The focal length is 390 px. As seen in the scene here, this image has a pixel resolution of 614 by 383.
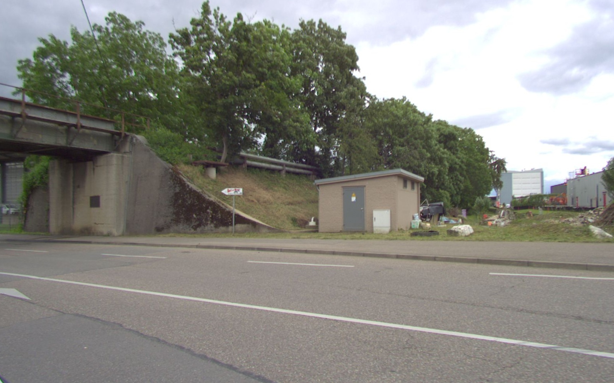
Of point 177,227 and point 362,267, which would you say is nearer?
point 362,267

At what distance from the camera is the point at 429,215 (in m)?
35.2

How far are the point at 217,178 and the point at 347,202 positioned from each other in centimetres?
834

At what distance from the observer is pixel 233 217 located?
18.6 metres

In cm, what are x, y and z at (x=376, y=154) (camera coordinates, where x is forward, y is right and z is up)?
(3067, 555, 283)

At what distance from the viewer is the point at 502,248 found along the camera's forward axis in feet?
34.8

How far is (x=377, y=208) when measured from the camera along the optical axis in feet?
63.3

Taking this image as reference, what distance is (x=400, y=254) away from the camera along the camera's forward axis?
1056 centimetres

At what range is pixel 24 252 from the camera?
16.7 meters

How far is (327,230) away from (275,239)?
386cm

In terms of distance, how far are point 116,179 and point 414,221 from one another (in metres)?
16.8

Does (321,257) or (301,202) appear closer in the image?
(321,257)

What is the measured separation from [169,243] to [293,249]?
7186mm

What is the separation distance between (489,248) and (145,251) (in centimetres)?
1286

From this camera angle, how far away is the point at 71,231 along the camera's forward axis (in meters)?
22.3

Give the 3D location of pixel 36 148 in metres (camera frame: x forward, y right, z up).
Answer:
(18.22, -12.60, 1.95)

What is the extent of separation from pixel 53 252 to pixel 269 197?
1208cm

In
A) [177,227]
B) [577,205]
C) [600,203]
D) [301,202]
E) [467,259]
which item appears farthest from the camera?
[577,205]

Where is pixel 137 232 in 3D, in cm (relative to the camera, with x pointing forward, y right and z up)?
(2065, -900, -215)

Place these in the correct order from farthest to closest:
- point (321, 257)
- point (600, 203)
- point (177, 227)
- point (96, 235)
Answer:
point (600, 203)
point (96, 235)
point (177, 227)
point (321, 257)

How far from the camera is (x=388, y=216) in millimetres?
18724

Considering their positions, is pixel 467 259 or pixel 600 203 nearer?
pixel 467 259

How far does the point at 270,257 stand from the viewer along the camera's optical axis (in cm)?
1196
